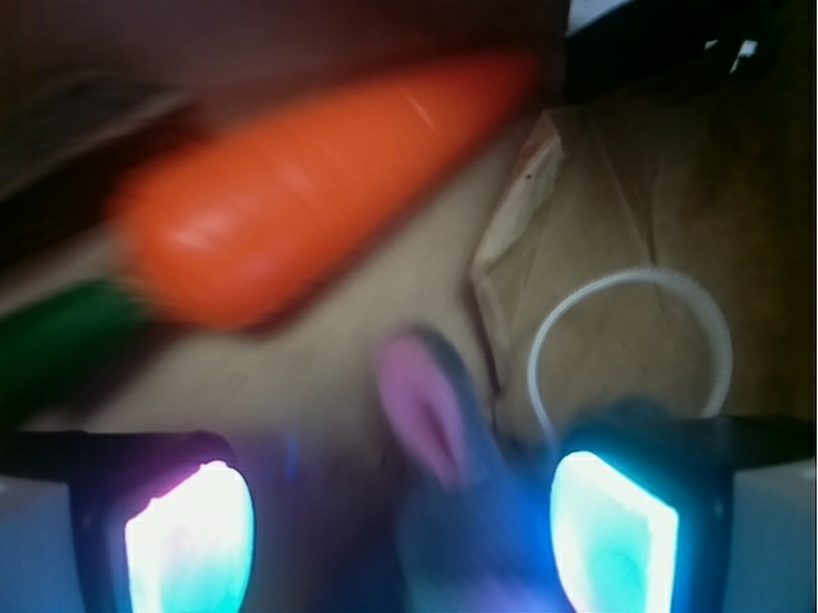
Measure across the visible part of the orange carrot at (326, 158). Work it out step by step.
Real size ≈ 3.0 cm
Endpoints: (301, 100), (363, 243)
Apparent size = sqrt((363 - 301)^2 + (243 - 100)^2) = 156 px
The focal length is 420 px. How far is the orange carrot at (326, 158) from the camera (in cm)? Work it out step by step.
Distance from the camera = focal length * real size / apparent size = 420 * 3.0 / 156 = 8.1 cm
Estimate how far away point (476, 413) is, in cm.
9.6
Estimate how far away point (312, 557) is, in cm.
8.5
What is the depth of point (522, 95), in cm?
9.4
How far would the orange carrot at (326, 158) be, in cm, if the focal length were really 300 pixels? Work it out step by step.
Distance from the camera = focal length * real size / apparent size = 300 * 3.0 / 156 = 5.8 cm
